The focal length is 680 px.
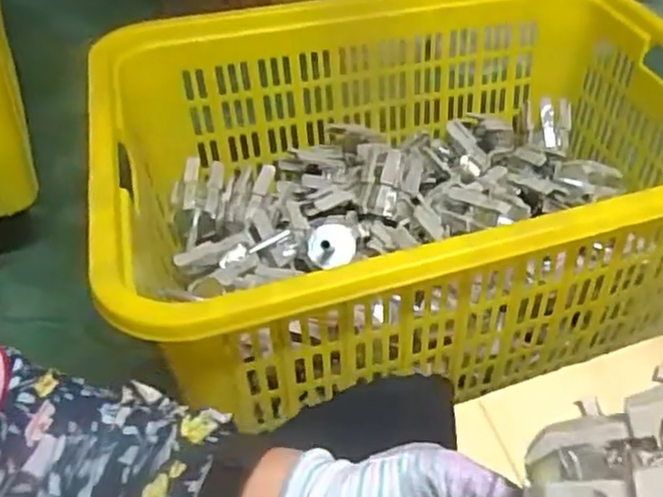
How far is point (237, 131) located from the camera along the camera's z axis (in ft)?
3.60

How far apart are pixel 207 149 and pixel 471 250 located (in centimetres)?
59.1

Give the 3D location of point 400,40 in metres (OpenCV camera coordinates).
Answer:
(0.114, -0.339, 1.076)

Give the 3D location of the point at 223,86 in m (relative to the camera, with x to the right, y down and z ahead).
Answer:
(-0.157, -0.249, 1.047)

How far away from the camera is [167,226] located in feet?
3.45

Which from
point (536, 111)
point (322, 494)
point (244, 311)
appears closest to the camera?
point (322, 494)

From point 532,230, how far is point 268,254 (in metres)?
0.43

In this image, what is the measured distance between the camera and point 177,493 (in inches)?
13.89

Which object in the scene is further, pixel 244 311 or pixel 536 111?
pixel 536 111

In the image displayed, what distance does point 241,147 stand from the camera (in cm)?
111.5

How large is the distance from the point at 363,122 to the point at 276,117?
14.6 cm

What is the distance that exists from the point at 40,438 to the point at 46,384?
0.03 meters

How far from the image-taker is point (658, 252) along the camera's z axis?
2.712 feet

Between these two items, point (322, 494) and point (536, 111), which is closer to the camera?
point (322, 494)

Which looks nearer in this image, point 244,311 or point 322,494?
point 322,494

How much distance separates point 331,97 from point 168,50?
25.7cm

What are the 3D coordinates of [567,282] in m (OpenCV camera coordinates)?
(0.279, 0.038, 0.773)

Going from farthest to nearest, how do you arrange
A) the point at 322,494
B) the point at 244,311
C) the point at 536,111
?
1. the point at 536,111
2. the point at 244,311
3. the point at 322,494

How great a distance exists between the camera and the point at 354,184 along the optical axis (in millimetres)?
1069

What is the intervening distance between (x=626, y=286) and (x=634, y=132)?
0.33 meters

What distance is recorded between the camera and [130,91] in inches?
38.72

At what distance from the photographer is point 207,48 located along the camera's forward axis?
0.99 metres

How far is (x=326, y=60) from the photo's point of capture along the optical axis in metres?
1.05
